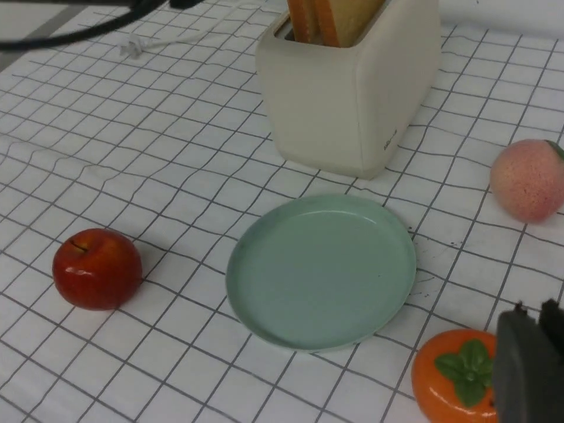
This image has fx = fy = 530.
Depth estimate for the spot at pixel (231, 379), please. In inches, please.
Roughly 18.7 in.
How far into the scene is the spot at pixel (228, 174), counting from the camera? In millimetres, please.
Approximately 665 mm.
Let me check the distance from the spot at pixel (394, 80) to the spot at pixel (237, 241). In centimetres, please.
Estimated: 23.6 cm.
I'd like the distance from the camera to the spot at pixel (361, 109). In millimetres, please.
About 502 mm.
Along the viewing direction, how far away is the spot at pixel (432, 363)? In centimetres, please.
It's roughly 38.1 cm from the lens.
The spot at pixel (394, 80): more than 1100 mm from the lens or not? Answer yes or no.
No.
